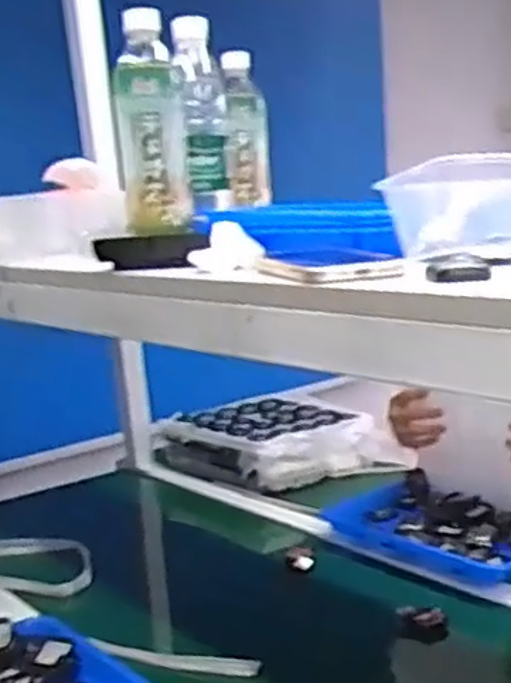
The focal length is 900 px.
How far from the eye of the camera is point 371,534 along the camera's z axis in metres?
1.15

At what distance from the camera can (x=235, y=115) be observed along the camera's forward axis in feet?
3.43

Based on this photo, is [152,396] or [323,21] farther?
[323,21]

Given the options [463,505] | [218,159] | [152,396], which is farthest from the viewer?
[152,396]

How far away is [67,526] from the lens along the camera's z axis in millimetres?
1573

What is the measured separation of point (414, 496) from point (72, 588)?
19.36 inches

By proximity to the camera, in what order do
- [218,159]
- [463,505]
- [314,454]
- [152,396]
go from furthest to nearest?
[152,396] → [314,454] → [463,505] → [218,159]

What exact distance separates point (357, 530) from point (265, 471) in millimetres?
255

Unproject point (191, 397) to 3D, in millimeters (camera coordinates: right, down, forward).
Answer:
(-116, 106, 1664)

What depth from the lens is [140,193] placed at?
32.88 inches

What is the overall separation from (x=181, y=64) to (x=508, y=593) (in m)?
0.66

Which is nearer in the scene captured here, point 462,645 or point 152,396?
point 462,645

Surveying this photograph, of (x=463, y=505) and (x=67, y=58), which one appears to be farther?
(x=67, y=58)

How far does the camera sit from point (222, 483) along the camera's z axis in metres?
1.43

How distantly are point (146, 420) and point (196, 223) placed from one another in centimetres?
78.9

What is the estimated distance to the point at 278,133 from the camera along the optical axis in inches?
82.48

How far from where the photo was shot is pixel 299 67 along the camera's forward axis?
2.09 meters

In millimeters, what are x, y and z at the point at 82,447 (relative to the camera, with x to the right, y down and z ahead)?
(-416, 260, 2195)

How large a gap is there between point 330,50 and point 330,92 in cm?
9.1

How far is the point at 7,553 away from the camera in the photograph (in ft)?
3.85

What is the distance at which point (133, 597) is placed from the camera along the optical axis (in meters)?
1.65

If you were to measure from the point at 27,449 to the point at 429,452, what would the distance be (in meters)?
1.15

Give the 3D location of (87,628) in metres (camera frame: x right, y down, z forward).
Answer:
(-0.308, 0.523, 1.608)
